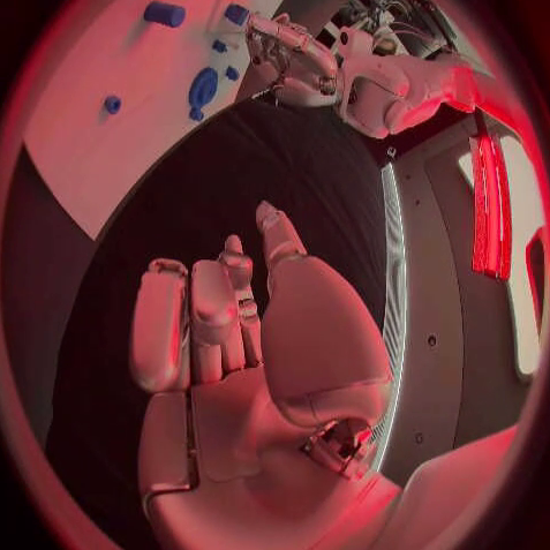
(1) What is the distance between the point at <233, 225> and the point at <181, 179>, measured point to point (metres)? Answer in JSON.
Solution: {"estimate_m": 0.275}
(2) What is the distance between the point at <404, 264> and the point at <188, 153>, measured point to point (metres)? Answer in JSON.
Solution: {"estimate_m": 2.074}
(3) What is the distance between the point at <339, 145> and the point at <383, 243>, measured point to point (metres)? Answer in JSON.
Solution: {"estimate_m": 0.922}
